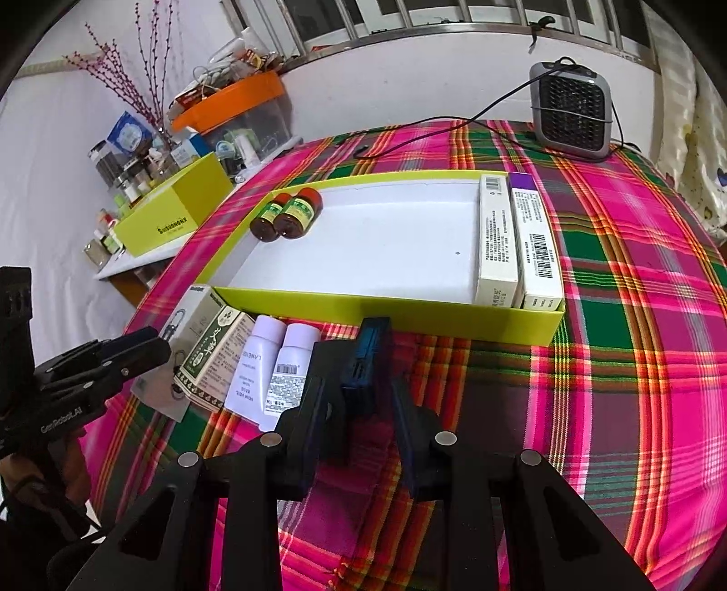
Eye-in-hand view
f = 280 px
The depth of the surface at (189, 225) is 0.411 metres.
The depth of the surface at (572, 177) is 0.228 metres.
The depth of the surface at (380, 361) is 0.142 metres.
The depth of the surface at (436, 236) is 0.213 metres.
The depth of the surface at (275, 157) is 0.577 metres.
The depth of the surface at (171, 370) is 0.170 metres.
